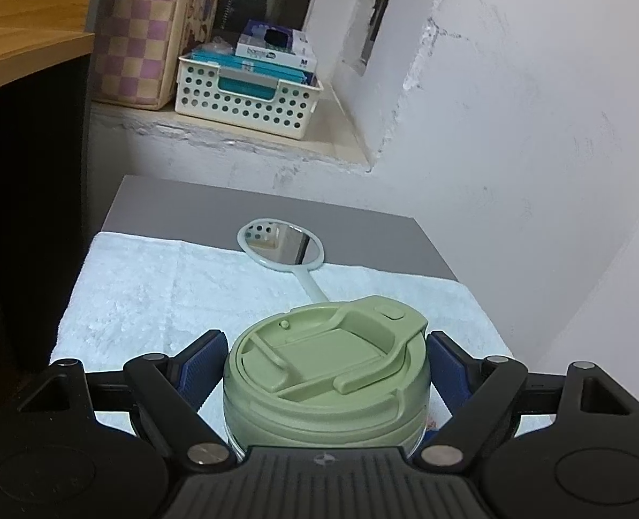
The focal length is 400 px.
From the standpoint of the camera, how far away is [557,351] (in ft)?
2.685

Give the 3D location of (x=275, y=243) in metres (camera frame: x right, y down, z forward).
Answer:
(-0.045, -0.016, 0.413)

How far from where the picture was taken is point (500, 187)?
588mm

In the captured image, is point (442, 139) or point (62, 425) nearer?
point (62, 425)

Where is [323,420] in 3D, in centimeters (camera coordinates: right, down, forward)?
(0.1, 4.5, 10.5)

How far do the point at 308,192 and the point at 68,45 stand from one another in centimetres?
38.4

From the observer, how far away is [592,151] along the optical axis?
0.554m

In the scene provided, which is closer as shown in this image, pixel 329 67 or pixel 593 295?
pixel 593 295

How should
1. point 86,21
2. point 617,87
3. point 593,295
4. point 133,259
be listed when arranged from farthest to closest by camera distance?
point 593,295 → point 617,87 → point 86,21 → point 133,259

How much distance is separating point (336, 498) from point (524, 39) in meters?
0.600

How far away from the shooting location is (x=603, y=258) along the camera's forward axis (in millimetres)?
689

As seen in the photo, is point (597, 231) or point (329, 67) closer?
point (597, 231)

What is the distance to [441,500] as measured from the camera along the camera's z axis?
51 millimetres

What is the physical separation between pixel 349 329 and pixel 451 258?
1.826 feet

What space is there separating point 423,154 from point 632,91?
0.412m

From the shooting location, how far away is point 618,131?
53.1 cm

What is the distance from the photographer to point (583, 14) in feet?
1.376

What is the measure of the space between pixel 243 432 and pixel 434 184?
0.532m

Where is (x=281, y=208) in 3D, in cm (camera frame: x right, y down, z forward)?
(-4.6, -6.1, 48.5)

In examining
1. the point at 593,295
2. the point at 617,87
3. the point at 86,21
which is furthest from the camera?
the point at 593,295

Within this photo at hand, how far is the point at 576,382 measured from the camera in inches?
3.14

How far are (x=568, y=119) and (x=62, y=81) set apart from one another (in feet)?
2.424

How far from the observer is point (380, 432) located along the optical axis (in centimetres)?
11.1
